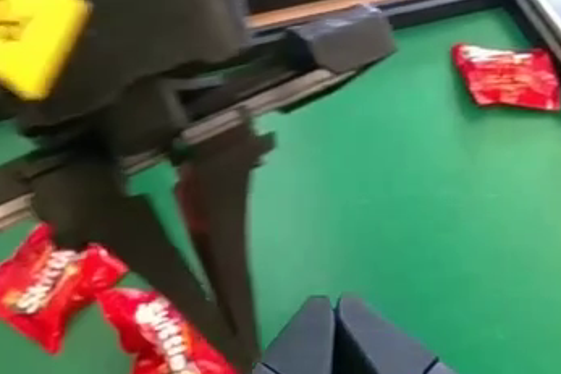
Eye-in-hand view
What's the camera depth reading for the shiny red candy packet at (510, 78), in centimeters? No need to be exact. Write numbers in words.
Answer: Forty-two centimetres
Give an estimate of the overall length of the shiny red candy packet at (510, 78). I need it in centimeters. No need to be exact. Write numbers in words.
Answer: Eight centimetres
